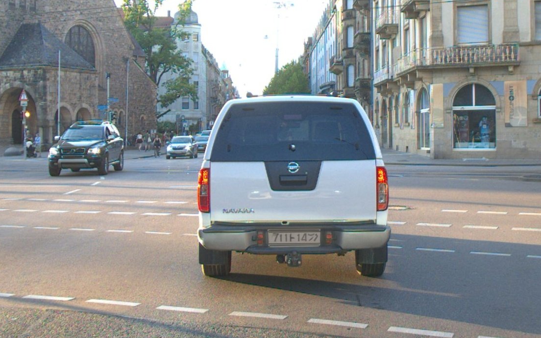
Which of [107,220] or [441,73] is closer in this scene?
[107,220]

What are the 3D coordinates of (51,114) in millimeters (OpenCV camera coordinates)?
(-18049, -4307, 65576)

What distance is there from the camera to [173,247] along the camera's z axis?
994 cm

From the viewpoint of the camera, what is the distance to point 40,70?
65.3m

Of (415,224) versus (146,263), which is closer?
(146,263)

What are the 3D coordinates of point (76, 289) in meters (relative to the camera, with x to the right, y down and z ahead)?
(-1.79, 1.06, 7.46)

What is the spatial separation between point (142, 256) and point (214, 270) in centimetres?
188

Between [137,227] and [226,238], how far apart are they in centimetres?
543

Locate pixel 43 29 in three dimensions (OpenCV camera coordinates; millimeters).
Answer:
(-19799, -11653, 69136)

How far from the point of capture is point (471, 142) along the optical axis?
4118 cm

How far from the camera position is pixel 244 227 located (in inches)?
275

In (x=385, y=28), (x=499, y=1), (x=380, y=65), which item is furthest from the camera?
(x=380, y=65)

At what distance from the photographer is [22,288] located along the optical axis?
7.61m

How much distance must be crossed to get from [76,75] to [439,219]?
59.9 m

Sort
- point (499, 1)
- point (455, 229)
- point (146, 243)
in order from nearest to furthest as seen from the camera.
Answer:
point (146, 243) < point (455, 229) < point (499, 1)

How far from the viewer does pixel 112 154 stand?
2823cm

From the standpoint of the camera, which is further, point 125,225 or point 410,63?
point 410,63

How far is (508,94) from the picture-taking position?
1567 inches

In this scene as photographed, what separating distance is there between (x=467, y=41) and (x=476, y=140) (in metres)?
4.93

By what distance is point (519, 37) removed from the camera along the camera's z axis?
39524 millimetres

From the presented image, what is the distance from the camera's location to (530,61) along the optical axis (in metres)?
39.3

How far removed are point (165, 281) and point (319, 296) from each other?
1657 mm

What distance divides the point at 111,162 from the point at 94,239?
17.7 meters
